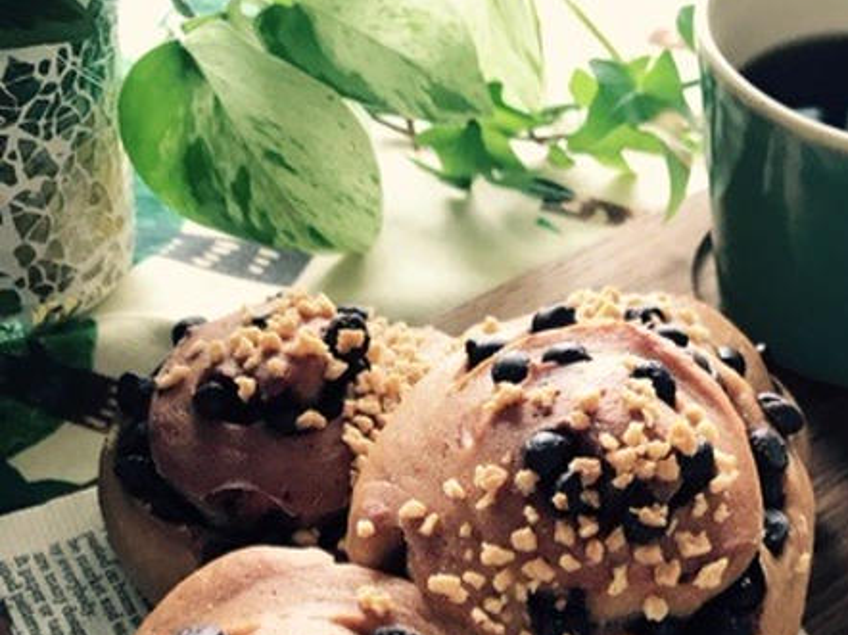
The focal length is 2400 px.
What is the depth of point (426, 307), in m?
0.532
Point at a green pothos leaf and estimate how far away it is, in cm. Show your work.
Location: (250, 142)
Opposite edges: (133, 70), (378, 225)
Apparent span = √((378 - 133)² + (225 - 70)²) = 290 px
Physical span ≈ 6.0 cm
Depth = focal length × physical span / apparent span = 2400 × 6.0 / 290 = 49.7 cm
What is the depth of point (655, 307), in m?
0.458
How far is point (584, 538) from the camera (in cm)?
41.1
